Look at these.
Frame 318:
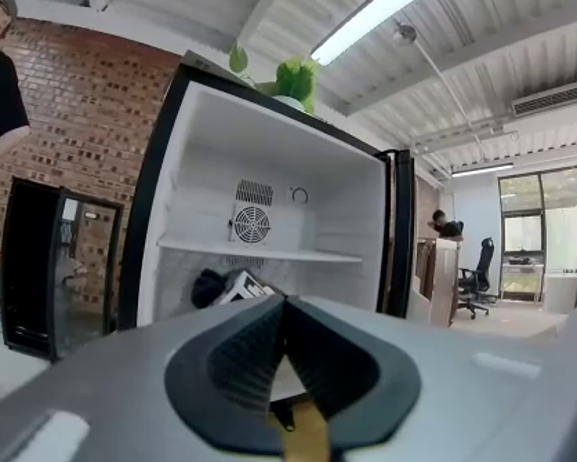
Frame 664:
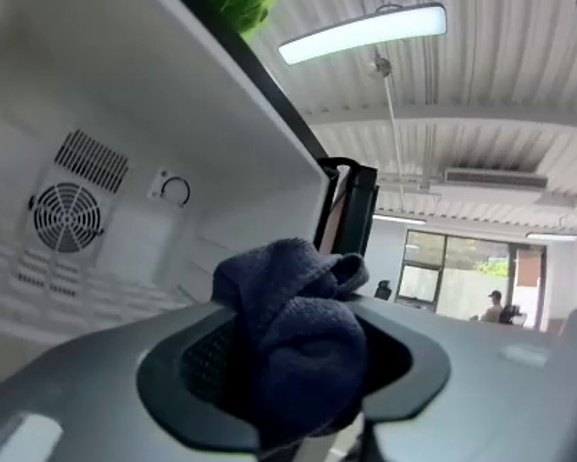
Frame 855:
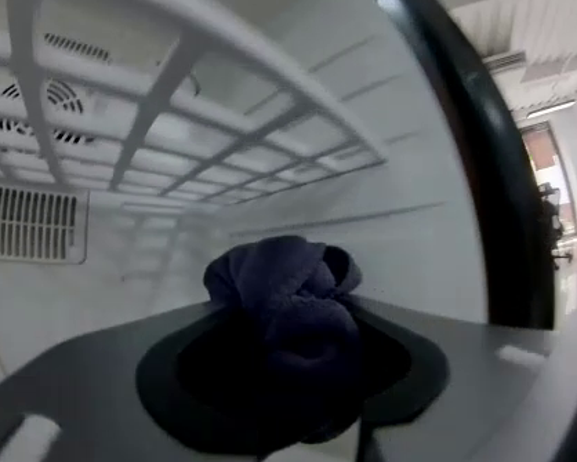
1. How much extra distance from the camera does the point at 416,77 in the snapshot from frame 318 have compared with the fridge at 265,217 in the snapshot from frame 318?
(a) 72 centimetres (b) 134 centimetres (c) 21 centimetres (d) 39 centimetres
b
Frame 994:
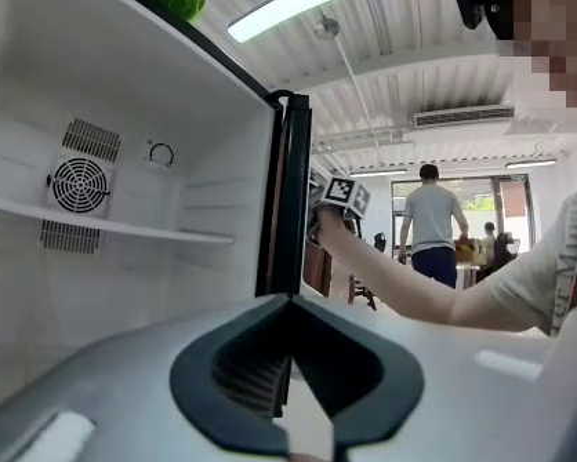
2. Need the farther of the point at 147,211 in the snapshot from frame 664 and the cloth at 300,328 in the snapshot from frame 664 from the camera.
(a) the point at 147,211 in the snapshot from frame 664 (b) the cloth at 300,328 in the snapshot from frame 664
a
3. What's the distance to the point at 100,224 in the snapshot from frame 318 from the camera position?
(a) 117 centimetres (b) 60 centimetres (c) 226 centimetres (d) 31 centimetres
a
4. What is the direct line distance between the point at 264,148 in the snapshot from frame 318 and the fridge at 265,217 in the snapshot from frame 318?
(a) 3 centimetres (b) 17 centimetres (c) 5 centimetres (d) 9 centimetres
b
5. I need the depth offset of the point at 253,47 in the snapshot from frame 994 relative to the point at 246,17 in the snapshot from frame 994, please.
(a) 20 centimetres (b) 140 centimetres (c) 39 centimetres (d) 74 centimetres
d
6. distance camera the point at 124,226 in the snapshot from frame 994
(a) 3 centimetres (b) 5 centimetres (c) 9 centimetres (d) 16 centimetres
d
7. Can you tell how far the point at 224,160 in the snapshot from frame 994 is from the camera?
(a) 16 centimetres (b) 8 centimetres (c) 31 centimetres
c
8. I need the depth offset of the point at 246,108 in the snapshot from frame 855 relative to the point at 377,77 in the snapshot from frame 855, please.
7 centimetres
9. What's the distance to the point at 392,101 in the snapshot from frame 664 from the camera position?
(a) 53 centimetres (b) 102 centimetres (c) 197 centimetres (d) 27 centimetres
c
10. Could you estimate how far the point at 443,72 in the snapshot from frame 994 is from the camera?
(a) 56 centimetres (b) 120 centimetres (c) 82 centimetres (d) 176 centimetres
d
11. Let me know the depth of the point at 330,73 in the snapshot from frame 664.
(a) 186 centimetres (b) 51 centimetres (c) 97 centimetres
a
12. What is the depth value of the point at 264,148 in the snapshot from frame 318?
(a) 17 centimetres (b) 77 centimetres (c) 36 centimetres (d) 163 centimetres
c
